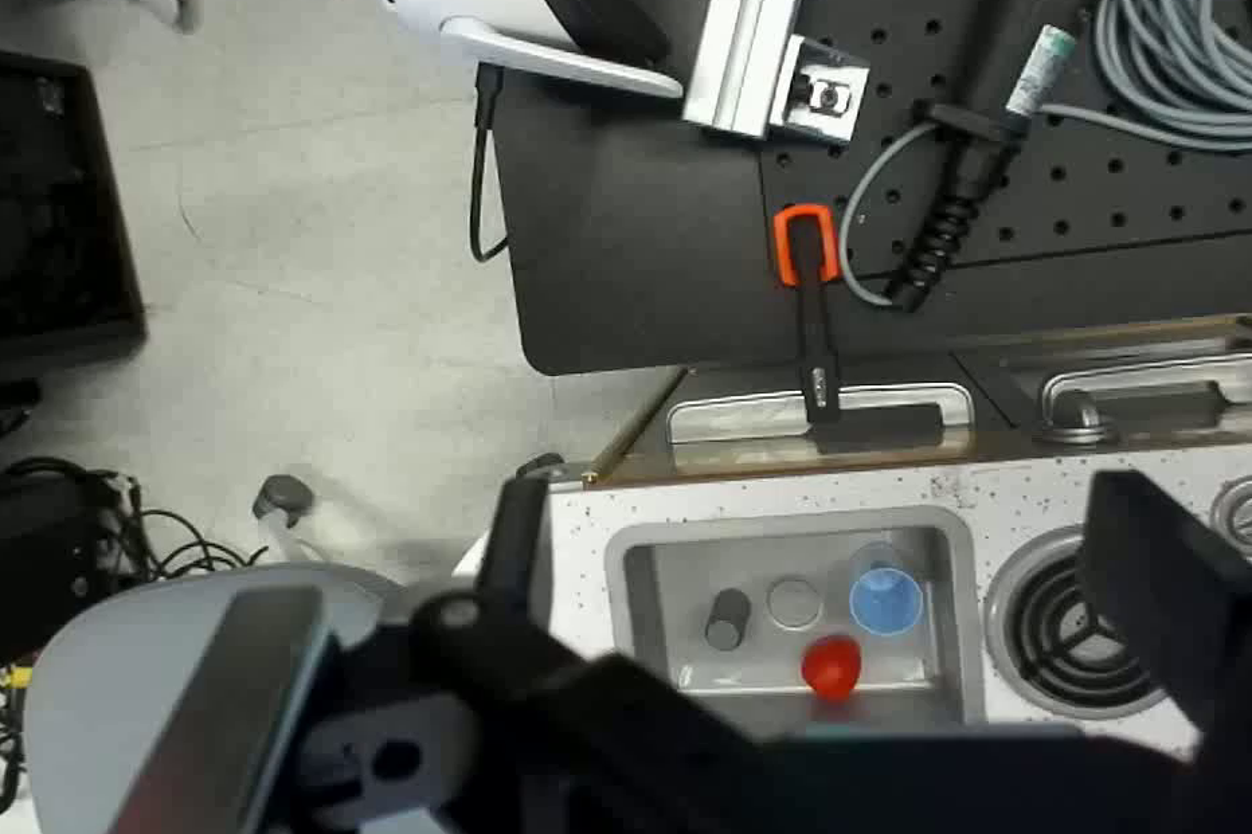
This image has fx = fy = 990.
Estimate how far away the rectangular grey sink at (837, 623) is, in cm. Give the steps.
Real size ≈ 25.6 cm
Opposite edges: (614, 638), (978, 614)
Apparent size = √((978 − 614)² + (638 − 614)²) = 365 px
Distance from the camera = focal length × real size ÷ apparent size = 990 × 25.6 ÷ 365 = 69.4 cm
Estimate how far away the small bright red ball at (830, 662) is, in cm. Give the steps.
Real size ≈ 5.0 cm
Opposite edges: (830, 635), (830, 703)
Apparent size = 703 − 635 = 68 px
Distance from the camera = focal length × real size ÷ apparent size = 990 × 5.0 ÷ 68 = 72.8 cm
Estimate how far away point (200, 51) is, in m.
1.300
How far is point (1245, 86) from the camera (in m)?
0.427
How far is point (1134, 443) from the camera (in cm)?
63.5
